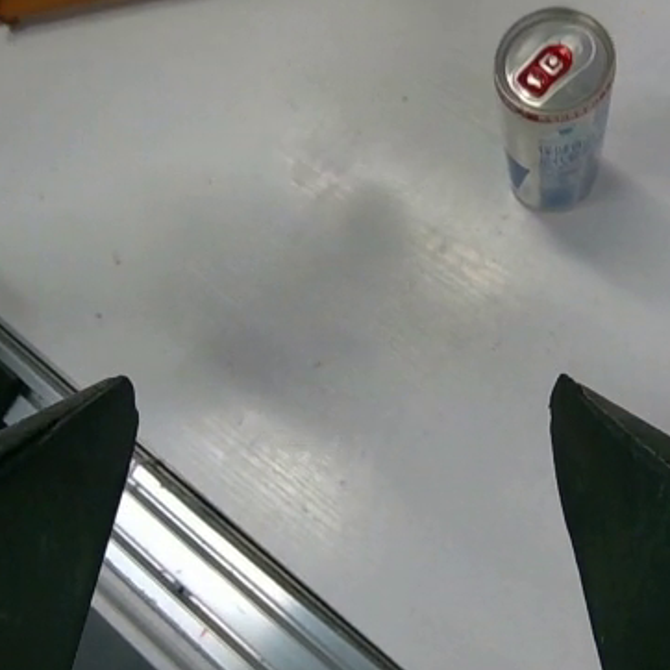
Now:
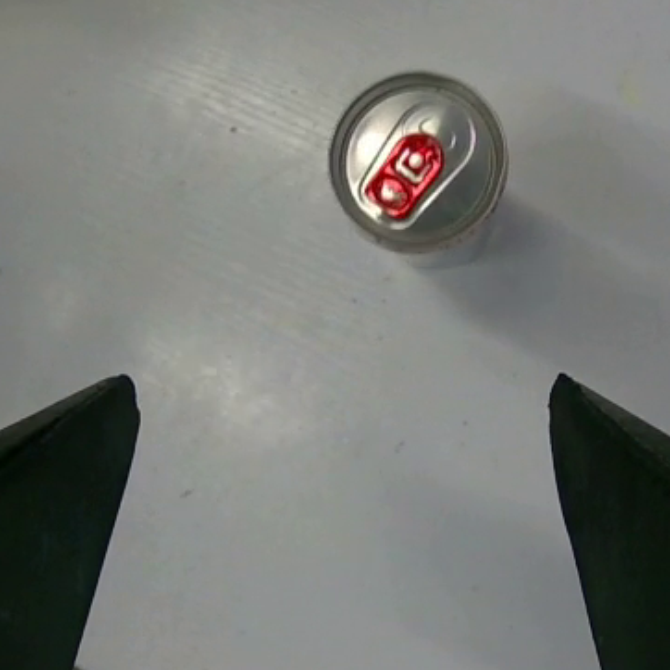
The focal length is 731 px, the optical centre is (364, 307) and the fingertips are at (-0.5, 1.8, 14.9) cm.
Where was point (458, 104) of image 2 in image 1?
[585, 30]
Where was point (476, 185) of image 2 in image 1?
[592, 79]
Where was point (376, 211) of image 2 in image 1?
[523, 92]
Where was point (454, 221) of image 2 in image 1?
[574, 100]
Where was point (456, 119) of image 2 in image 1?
[583, 39]
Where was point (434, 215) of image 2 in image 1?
[561, 96]
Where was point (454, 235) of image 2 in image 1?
[572, 109]
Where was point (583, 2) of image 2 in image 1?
out of view
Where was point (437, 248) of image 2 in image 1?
[561, 119]
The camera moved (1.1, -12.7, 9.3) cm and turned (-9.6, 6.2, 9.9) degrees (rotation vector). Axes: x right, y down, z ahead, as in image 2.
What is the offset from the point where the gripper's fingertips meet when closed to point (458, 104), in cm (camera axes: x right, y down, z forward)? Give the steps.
Same point in image 1: (585, 30)
Lens distortion: small
Without the rotation = (585, 30) rotated by (9.6, -6.2, -9.9) degrees = (452, -142)
Parallax in y = -142 - 104 = -246 px
Pixels from centre = -142 - 307 = -449 px
Depth = (focal length × move down - pixels from centre × move ahead) / parallax = (731 × (-12.7) - (-449) × 9.3) / (-246) = (-9283.7 - (-4175.7)) / (-246) = -5108 / (-246) = 20.8 cm
Right of the camera = (x - centre x) × depth / focal length = (458 - 364) × 20.8 / 731 = 2.7 cm
Down from the camera = (y - centre y) × depth / focal length = (104 - 307) × 20.8 / 731 = -5.8 cm
From the fingertips = (right, down, depth) - fingertips = (2.7, -5.8, 20.8) - (-0.5, 1.8, 14.9) = (3.2, -7.6, 5.9) cm
If I closed now, would that point be between the fingertips? no
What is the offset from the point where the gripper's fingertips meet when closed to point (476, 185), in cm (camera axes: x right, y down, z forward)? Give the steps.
Same point in image 1: (592, 79)
Lens distortion: small
Without the rotation = (592, 79) rotated by (9.6, -6.2, -9.9) degrees = (466, -88)
Parallax in y = -88 - 185 = -273 px
Pixels from centre = -88 - 307 = -395 px
Depth = (focal length × move down - pixels from centre × move ahead) / parallax = (731 × (-12.7) - (-395) × 9.3) / (-273) = (-9283.7 - (-3673.5)) / (-273) = -5610.2 / (-273) = 20.6 cm
Right of the camera = (x - centre x) × depth / focal length = (476 - 364) × 20.6 / 731 = 3.2 cm
Down from the camera = (y - centre y) × depth / focal length = (185 - 307) × 20.6 / 731 = -3.4 cm
From the fingertips = (right, down, depth) - fingertips = (3.2, -3.4, 20.6) - (-0.5, 1.8, 14.9) = (3.7, -5.2, 5.7) cm
If I closed now, would that point be between the fingertips? no
